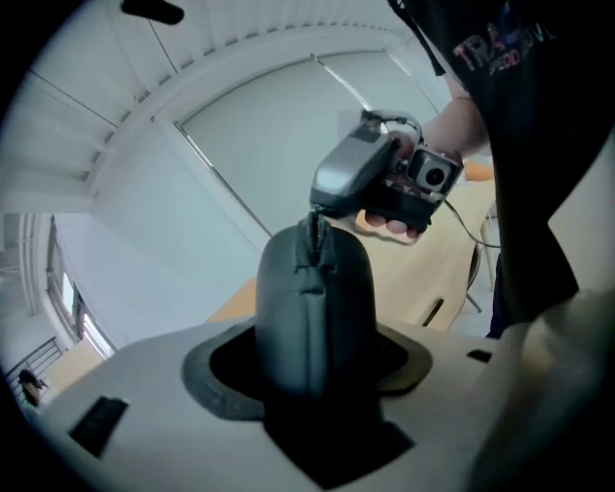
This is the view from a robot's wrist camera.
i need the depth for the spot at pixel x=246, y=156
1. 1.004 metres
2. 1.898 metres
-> 1
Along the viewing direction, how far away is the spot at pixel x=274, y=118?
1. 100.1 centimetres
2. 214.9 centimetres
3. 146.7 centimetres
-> 1
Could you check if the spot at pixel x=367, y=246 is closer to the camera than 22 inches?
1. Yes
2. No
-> 2
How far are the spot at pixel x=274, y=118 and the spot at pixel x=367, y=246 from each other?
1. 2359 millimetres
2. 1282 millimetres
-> 2
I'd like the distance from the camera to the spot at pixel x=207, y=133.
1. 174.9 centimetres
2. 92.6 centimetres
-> 2
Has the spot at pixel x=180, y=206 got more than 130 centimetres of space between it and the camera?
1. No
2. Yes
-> 1
